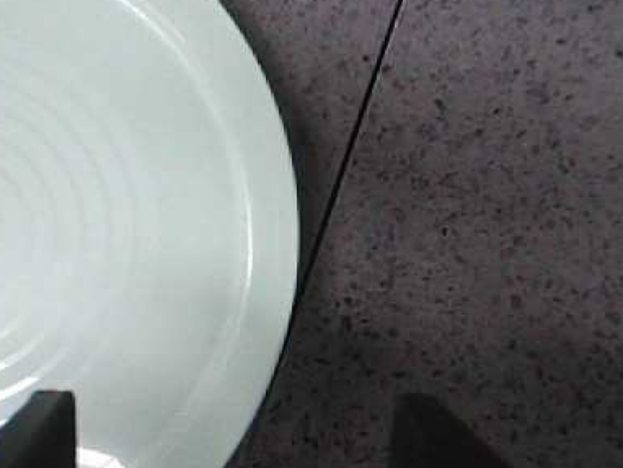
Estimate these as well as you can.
### How far is pixel x=132, y=349 from me, looking through this camera?
204 mm

### From the camera, how far is pixel x=620, y=52?
230 mm

### Give me the depth of pixel x=460, y=354.
215 mm

